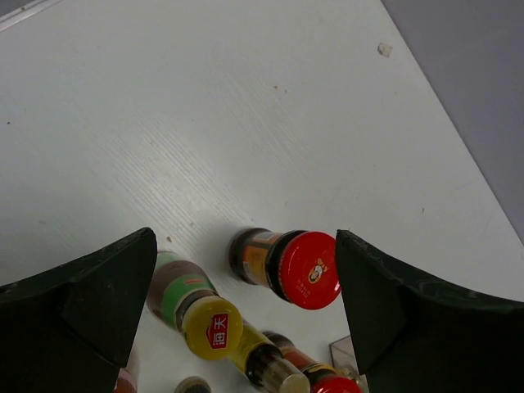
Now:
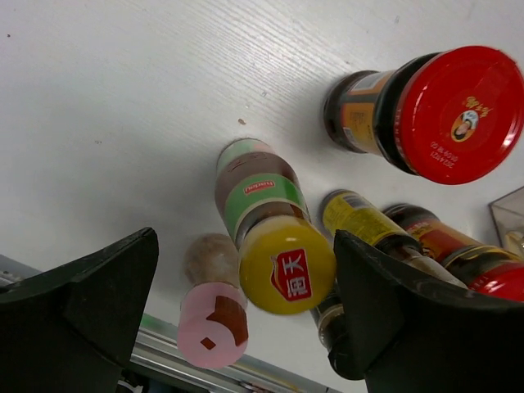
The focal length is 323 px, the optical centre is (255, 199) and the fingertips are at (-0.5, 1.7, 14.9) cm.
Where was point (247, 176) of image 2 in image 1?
[184, 274]
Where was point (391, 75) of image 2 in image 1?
[280, 236]
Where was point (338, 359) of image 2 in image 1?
out of view
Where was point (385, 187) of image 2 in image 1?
[262, 316]
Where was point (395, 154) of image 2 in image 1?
[276, 283]
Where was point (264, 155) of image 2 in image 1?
[193, 264]
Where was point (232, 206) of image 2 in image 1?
[173, 292]
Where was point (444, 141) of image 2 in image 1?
[304, 280]
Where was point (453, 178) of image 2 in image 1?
[307, 305]
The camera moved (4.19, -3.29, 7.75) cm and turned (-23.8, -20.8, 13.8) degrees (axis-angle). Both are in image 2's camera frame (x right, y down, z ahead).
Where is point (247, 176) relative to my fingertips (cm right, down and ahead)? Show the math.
In image 1: (184, 274)
Lens distortion: small
Without the rotation = (184, 274) rotated by (23.8, 20.8, -13.8) degrees = (307, 138)
Disparity in x = 307 - 247 = 60 px
Pixels from centre = 307 - 255 = 52 px
Depth = (focal length · move right - pixels from centre · move ahead) / disparity = (323 · 4.19 - 52 · 7.75) / 60 = (1353.37 - 403) / 60 = 950.37 / 60 = 15.8 cm
Right of the camera = (x - centre x) · depth / focal length = (247 - 255) · 15.8 / 323 = -0.4 cm
Down from the camera = (y - centre y) · depth / focal length = (176 - 199) · 15.8 / 323 = -1.1 cm
Offset = (right, down, depth) - fingertips = (-0.4, -1.1, 15.8) - (-0.5, 1.7, 14.9) = (0.1, -2.8, 0.9) cm
Is that point where the fingertips would close? no
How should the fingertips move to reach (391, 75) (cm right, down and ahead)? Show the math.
In image 1: (280, 236)
Lens distortion: small, but there's too little parallax to triangulate reliably
Estimated depth ≈ 17.4 cm
Right of the camera = (x - centre x) · depth / focal length = (391 - 255) · 17.4 / 323 = 7.3 cm
Down from the camera = (y - centre y) · depth / focal length = (75 - 199) · 17.4 / 323 = -6.7 cm
Offset = (right, down, depth) - fingertips = (7.3, -6.7, 17.4) - (-0.5, 1.7, 14.9) = (7.8, -8.4, 2.5) cm
Is that point where the fingertips would close? no
